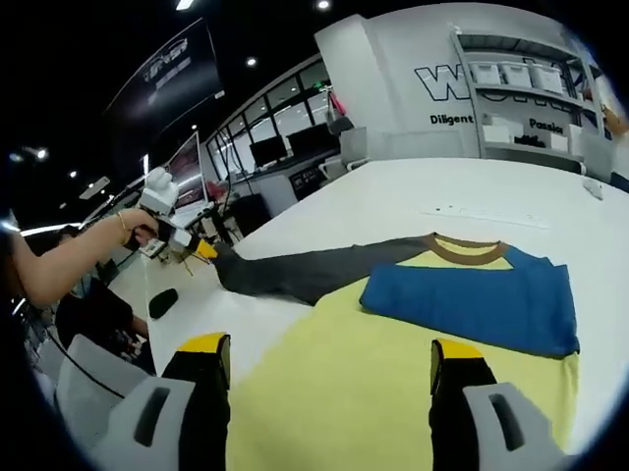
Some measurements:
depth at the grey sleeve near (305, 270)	35.0 centimetres
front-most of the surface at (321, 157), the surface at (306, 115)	the surface at (321, 157)
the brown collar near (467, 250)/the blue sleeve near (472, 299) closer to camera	the blue sleeve
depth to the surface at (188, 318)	32.2 centimetres
